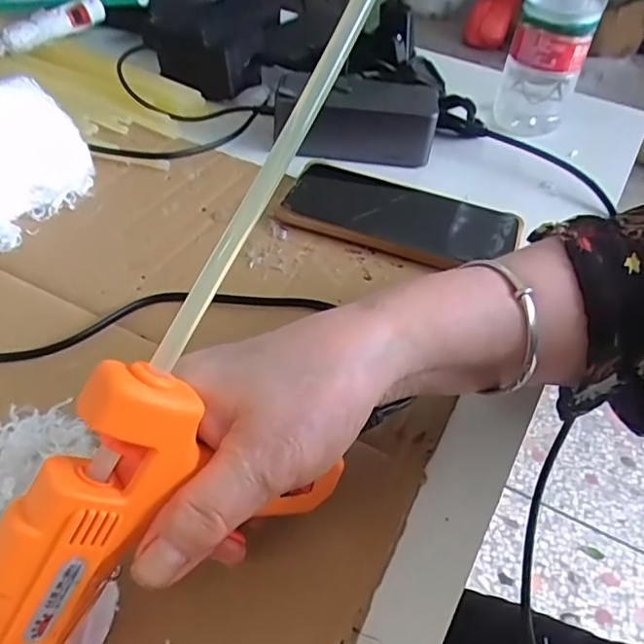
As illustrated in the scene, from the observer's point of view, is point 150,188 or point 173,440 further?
point 150,188

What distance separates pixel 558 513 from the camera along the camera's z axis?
3.716ft

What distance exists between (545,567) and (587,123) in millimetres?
793

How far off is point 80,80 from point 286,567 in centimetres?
47.7

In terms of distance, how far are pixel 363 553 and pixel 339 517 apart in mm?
19

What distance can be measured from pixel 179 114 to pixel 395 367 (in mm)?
390

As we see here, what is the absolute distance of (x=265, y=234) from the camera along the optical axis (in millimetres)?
399

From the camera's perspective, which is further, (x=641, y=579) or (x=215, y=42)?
(x=641, y=579)

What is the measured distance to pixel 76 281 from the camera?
14.04 inches

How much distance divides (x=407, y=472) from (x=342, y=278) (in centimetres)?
14.1

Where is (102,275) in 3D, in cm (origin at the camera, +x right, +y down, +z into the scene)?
(-13.7, -2.9, 36.2)

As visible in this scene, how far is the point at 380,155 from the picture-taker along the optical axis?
478 mm

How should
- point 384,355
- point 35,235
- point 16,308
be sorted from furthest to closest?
point 35,235 → point 16,308 → point 384,355

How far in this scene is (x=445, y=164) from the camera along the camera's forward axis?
20.25 inches

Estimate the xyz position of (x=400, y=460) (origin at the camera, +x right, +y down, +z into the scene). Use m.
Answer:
(0.039, 0.068, 0.286)

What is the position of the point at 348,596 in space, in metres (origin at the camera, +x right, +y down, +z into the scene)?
(0.011, 0.113, 0.238)

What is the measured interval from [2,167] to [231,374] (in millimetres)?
292

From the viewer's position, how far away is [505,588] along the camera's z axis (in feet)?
3.368

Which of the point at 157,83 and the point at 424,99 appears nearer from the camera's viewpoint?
the point at 424,99

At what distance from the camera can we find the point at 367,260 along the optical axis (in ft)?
1.268

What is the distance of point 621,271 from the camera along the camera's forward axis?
25.8 cm

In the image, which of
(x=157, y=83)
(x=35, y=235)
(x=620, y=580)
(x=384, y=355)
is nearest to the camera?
(x=384, y=355)

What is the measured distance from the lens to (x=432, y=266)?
0.387m
